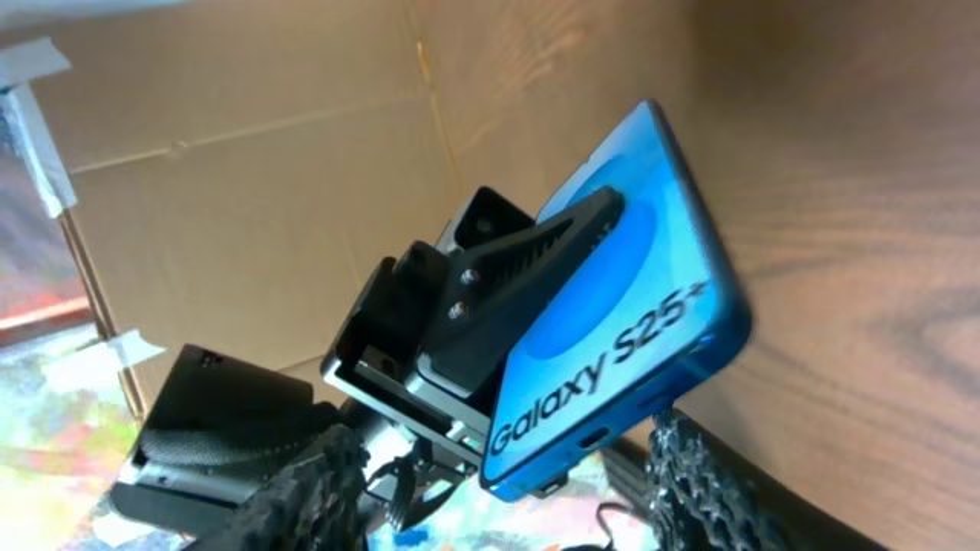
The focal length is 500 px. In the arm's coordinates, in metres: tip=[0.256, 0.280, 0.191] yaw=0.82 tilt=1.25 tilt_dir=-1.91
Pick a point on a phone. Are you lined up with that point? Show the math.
Phone: pixel (640, 328)
Spot straight below the gripper: (608, 412)
Error right in the picture: about -0.012 m (measured parallel to the ground, though from here the point appears right of the landing spot)
Error up in the picture: about 0.009 m
Picture right, in the arm's axes = (cos(yaw), sin(yaw)) = (cos(0.82), sin(0.82)) = (0.682, 0.731)
Picture up, in the arm's axes = (-sin(yaw), cos(yaw)) = (-0.731, 0.682)
Move = error right * picture right + error up * picture up = -0.012 * (0.682, 0.731) + 0.009 * (-0.731, 0.682) = (-0.015, -0.003) m
Goal = tip + move = (0.256, 0.280) + (-0.015, -0.003) = (0.241, 0.277) m
Distance to move = sqrt((-0.015)^2 + (-0.003)^2) = 0.015 m
Lined up (within 0.02 m)? 0.015 < 0.02, so yes
